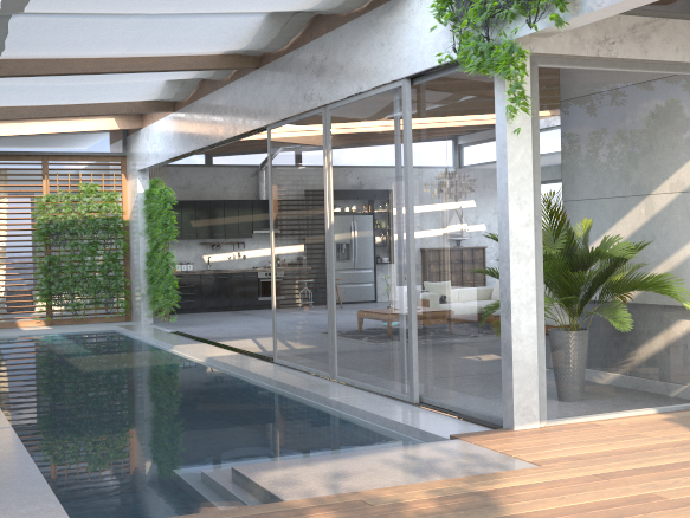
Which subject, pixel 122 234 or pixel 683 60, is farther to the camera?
pixel 122 234

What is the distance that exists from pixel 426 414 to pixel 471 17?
122 inches

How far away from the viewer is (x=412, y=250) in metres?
8.76

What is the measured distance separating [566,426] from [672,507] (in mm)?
2283

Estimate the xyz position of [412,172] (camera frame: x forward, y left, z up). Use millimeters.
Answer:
(8757, -566, 728)

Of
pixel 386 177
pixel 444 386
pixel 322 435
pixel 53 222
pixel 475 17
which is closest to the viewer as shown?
pixel 475 17

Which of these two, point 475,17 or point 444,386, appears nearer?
point 475,17

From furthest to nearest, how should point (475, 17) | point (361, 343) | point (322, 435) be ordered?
point (361, 343)
point (322, 435)
point (475, 17)

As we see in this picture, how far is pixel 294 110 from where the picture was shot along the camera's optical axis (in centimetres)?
1123

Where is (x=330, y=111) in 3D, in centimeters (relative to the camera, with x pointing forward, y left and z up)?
(1031, 14, 145)

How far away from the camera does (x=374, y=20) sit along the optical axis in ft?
30.3

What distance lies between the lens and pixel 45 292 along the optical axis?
62.2ft

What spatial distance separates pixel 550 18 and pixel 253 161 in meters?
16.4

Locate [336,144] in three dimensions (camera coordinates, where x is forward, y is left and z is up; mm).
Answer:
(10198, 78, 1110)

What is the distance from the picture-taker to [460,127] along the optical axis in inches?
317

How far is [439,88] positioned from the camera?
8363mm

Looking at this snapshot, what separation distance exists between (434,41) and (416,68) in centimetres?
37

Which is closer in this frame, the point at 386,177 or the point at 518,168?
the point at 518,168

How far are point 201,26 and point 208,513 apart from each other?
6.32m

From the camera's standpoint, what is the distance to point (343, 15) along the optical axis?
392 inches

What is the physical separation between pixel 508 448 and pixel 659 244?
2.22 metres

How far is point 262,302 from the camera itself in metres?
21.9

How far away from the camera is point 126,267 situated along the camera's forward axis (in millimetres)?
19636
